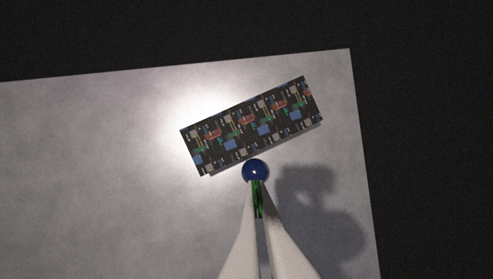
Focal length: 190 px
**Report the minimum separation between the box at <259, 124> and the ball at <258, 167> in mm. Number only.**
15

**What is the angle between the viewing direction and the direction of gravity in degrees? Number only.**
5

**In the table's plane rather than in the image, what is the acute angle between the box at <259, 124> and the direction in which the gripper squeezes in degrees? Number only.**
24

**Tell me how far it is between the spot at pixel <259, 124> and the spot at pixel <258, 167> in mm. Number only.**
85

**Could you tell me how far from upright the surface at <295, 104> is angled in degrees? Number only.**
90

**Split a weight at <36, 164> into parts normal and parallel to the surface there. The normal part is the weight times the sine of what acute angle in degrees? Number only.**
90

